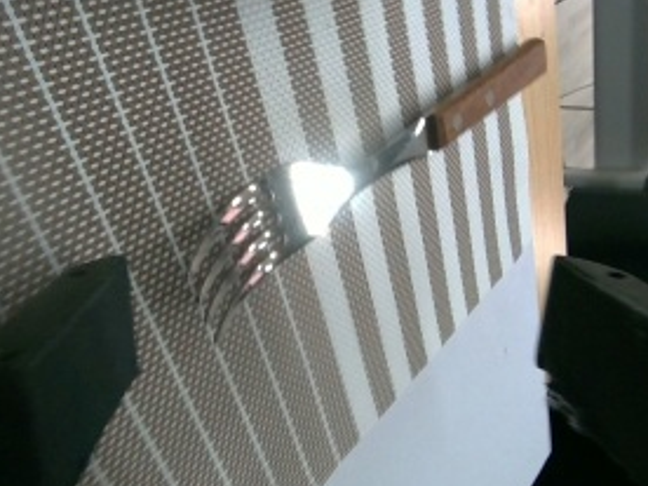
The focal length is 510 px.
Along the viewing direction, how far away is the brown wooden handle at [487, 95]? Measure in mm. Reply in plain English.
Seen from the camera, the brown wooden handle at [487, 95] lies at a depth of 195 millimetres.
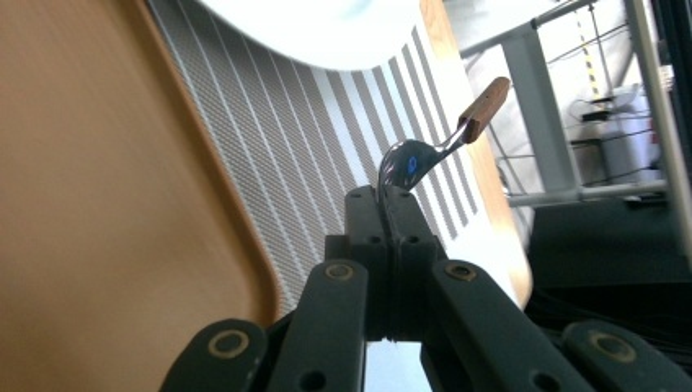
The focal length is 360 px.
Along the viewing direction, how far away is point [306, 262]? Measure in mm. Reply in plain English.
Seen from the camera, point [306, 262] lies at a depth of 193 millimetres.
